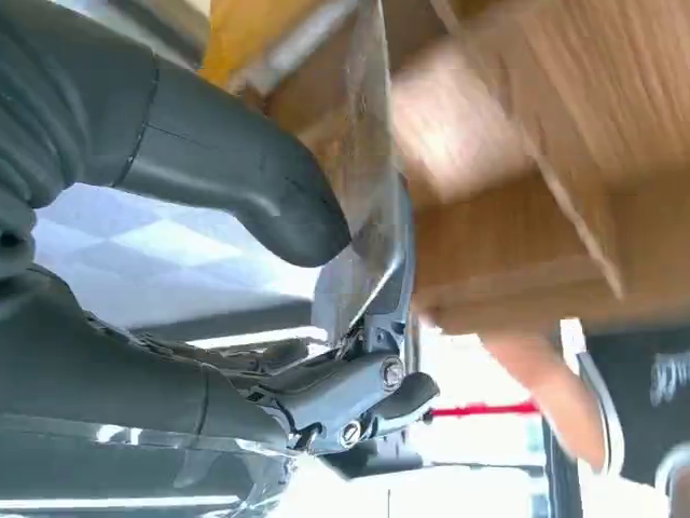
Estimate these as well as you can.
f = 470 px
the surface at <126, 203> camera range: 2.150 metres
the surface at <412, 109> distance from lens: 0.207 metres
the surface at <533, 314> z distance from camera: 0.217 metres
the surface at <666, 455> behind the surface at <559, 227> (depth): 0.580 metres
camera depth of the surface at <615, 313>: 0.195 metres
viewer distance to the surface at <518, 210>: 0.209 metres
